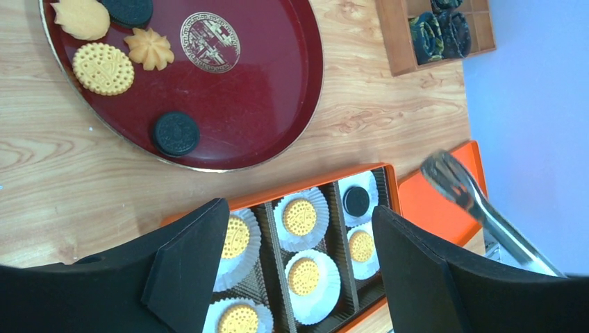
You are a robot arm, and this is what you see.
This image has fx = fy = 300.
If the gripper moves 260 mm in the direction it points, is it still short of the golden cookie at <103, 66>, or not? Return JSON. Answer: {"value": false}
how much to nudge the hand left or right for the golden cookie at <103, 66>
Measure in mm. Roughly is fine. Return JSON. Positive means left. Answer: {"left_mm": 184}
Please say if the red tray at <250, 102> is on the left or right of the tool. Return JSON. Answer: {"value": "left"}
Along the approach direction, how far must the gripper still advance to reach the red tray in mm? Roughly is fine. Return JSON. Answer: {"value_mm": 221}
